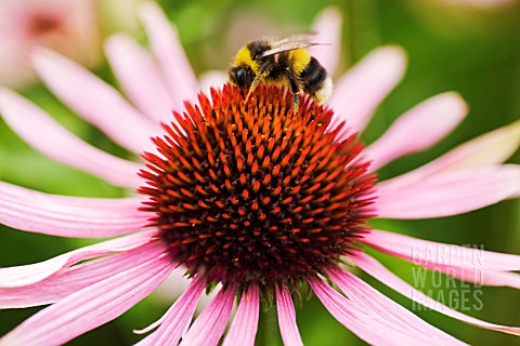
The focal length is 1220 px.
Q: is the bumblebee behind pixel 306,9 depth-wise
A: nope
Q: How far is it from the pink petal at 94,100 over to the bumblebee at 282,67? In metres, please. Round it.
A: approximately 0.04 meters
Q: Estimate the depth separation of the pink petal at 94,100 relative to pixel 109,268. In metres, please. Round it.
A: approximately 0.03 meters
